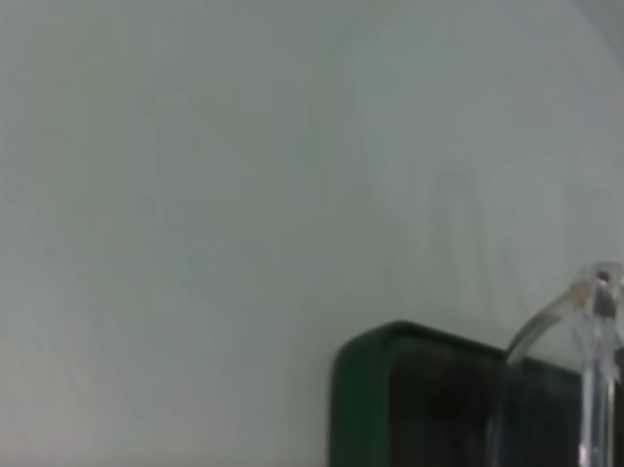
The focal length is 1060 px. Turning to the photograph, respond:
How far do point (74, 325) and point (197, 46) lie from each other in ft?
0.231

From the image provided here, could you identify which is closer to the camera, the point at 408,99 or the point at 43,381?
the point at 43,381

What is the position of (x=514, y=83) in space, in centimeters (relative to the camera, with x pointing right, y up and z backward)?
(5.5, 4.1, -29.2)

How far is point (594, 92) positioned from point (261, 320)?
150 mm

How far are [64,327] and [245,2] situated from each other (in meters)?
0.091

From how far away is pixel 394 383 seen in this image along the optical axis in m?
0.211

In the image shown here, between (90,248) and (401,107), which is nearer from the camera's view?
(90,248)

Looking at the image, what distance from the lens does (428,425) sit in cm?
21.4

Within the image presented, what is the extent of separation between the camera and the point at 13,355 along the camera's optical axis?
0.179 m

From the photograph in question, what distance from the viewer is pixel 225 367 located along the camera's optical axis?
205 mm

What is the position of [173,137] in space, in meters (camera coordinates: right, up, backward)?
(-0.028, 0.019, -0.214)

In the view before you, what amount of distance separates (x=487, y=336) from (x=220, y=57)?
0.295ft

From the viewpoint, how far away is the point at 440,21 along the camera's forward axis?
0.281 m

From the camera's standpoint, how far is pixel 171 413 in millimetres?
194

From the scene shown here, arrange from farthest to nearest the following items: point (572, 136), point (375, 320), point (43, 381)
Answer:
point (572, 136), point (375, 320), point (43, 381)

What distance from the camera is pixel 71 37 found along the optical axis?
207 mm

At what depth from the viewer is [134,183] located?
20.5 centimetres

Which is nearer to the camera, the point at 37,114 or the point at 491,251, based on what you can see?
the point at 37,114

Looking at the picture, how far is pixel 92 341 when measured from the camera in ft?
0.620

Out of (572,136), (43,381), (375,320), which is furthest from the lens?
(572,136)

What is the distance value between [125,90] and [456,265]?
0.091 meters

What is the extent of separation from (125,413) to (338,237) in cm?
6.7

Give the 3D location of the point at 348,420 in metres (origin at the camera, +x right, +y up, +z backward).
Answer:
(0.007, -0.037, -0.211)
